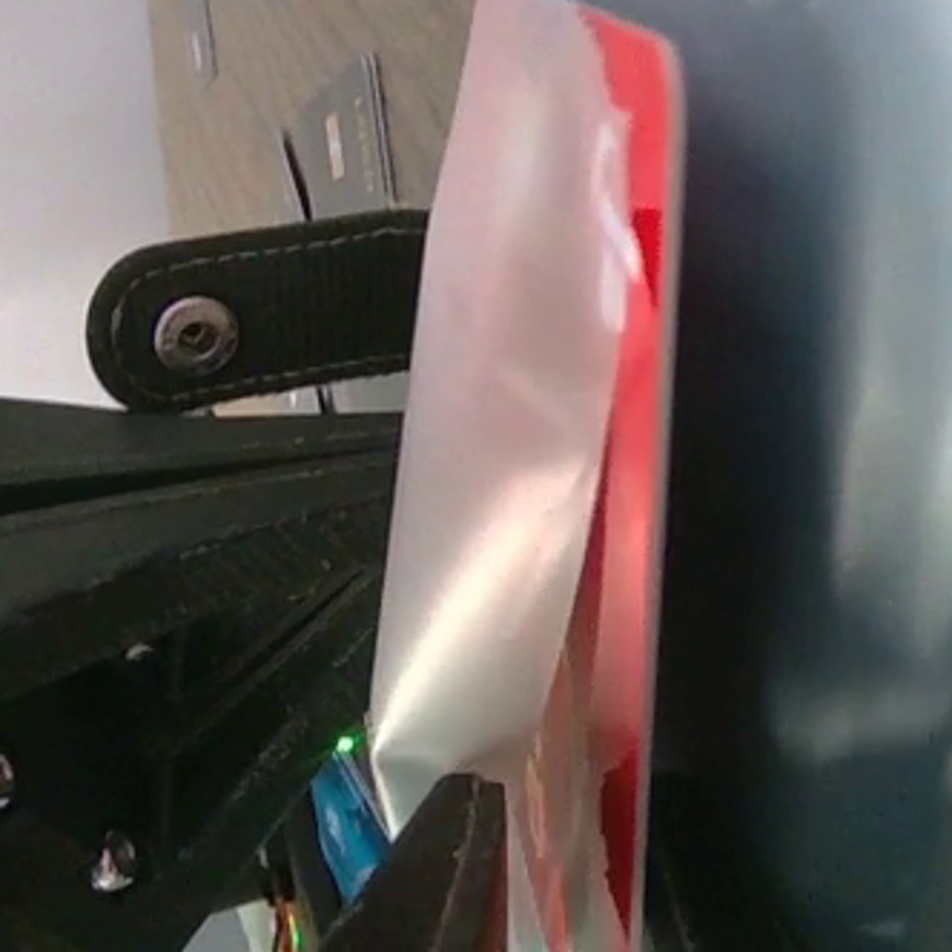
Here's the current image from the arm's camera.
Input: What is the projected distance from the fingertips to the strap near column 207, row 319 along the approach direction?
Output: Approx. 0.043 meters.
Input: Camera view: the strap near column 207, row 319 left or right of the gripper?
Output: I'm going with left.
